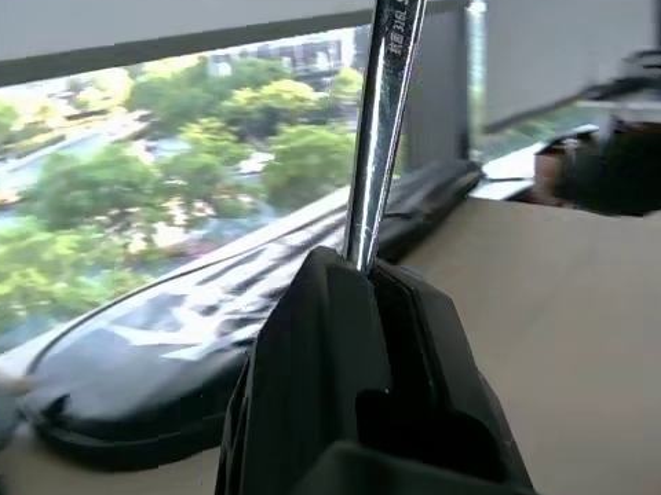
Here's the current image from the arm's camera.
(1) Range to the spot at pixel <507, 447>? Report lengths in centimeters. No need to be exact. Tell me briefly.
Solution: The camera is 7 centimeters from the spot at pixel <507, 447>.
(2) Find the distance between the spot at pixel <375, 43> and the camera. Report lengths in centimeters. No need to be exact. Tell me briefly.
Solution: Looks like 10 centimeters.
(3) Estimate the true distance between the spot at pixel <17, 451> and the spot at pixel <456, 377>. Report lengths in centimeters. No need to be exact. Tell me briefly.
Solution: It comes to 46 centimeters.
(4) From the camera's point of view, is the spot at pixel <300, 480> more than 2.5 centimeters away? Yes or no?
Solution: Yes
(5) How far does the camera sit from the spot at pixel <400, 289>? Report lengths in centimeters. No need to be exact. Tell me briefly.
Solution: I'd say 8 centimeters.
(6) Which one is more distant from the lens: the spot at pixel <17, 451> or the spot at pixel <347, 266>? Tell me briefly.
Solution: That's the spot at pixel <17, 451>.
